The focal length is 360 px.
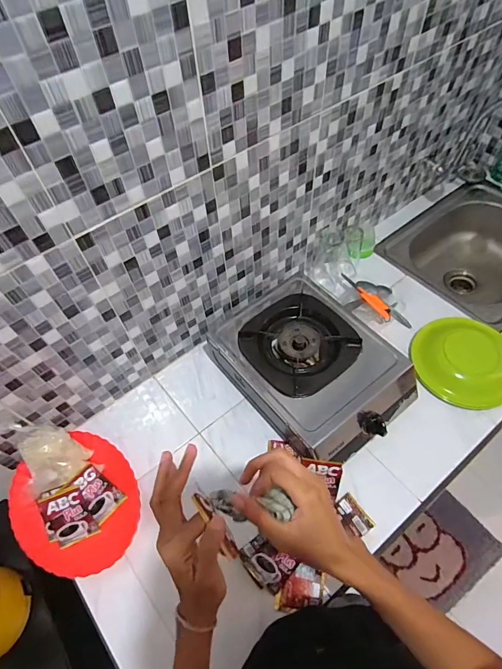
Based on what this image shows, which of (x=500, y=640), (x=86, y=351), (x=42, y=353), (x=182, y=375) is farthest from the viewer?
(x=500, y=640)

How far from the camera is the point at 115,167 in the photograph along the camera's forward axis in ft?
1.723

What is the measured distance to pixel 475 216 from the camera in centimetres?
115.9

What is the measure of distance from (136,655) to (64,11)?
0.866 m

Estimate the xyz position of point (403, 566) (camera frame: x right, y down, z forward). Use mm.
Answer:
(549, 841, 1223)

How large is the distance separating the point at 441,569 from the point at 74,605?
3.999 feet

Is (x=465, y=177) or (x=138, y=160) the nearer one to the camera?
(x=138, y=160)

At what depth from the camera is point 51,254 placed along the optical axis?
538mm

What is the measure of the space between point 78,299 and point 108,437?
307 mm

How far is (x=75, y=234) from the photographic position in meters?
0.545

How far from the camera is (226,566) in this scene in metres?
0.590

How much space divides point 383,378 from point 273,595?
447 mm

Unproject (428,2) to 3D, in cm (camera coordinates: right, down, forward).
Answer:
(30.8, -56.9, 71.3)

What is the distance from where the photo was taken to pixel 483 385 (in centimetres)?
78.5

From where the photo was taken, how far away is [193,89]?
535mm

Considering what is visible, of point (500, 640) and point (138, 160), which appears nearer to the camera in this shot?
point (138, 160)

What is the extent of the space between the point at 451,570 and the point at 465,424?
850 mm

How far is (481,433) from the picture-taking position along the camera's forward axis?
0.733m

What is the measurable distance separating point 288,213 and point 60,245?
0.475 m

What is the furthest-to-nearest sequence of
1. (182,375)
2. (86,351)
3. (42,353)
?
(182,375) → (86,351) → (42,353)

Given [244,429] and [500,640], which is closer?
[244,429]

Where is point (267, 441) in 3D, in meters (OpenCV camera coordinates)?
(0.034, 0.231, 0.748)

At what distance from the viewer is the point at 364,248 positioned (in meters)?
1.011
